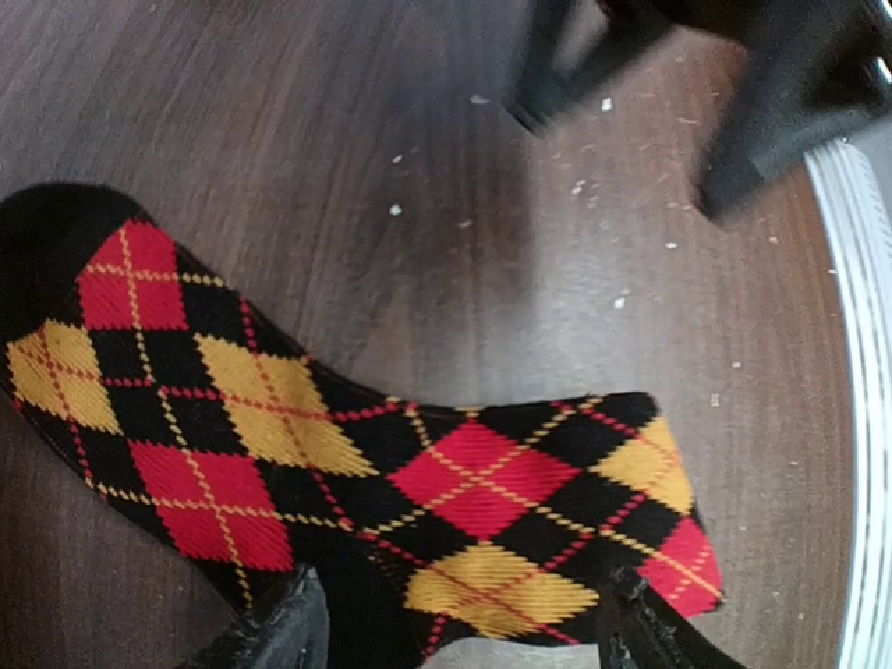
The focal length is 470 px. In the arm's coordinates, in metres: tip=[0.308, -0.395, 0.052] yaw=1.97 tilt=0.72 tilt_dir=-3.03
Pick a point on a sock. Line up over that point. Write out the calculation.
Sock: pixel (448, 526)
Where the gripper would land: (433, 562)
Error right in the image ≈ 0.005 m
Error up in the image ≈ 0.011 m
Image right, in the arm's axes = (cos(yaw), sin(yaw)) = (cos(1.97), sin(1.97)) = (-0.389, 0.921)
Image up, in the arm's axes = (-sin(yaw), cos(yaw)) = (-0.921, -0.389)
Move = error right × image right + error up × image up = 0.005 × (-0.389, 0.921) + 0.011 × (-0.921, -0.389) = (-0.012, 0.000) m
Goal = tip + move = (0.308, -0.395) + (-0.012, 0.000) = (0.296, -0.395) m
Distance to move = √((-0.012)² + 0.000²) = 0.012 m
Lined up to begin with (within 0.02 m)? 0.012 < 0.02, so yes
